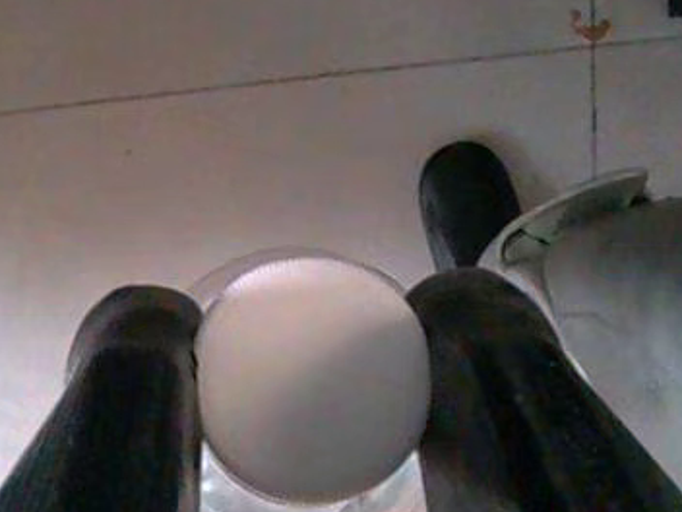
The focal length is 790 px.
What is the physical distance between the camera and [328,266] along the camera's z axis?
93 mm

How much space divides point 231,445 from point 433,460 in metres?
0.02

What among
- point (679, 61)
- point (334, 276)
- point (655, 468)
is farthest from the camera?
point (679, 61)

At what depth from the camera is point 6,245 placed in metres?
0.69

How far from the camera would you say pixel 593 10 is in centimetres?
60.5

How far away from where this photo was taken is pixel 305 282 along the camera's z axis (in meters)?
0.09

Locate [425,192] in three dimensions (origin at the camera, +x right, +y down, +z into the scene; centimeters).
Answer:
(6.2, -4.7, 61.9)

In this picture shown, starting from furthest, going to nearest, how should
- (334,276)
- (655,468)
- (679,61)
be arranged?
(679,61), (334,276), (655,468)

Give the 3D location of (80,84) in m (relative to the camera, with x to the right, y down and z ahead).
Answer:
(-0.219, -0.144, 0.645)

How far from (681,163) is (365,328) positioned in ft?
1.93

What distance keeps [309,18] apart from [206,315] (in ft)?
1.83

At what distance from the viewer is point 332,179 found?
0.64 m

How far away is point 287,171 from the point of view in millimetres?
644

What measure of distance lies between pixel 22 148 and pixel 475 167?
384 mm

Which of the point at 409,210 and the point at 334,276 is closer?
the point at 334,276

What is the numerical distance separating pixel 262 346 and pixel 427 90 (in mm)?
559

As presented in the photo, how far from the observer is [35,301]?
2.305ft

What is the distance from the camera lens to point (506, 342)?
8.2 cm

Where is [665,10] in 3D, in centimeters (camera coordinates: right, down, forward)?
(23.0, -17.6, 60.2)

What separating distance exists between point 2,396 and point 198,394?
2.365ft

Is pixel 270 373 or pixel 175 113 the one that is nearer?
pixel 270 373

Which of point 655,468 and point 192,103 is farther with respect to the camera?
point 192,103

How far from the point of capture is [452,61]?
2.030 feet
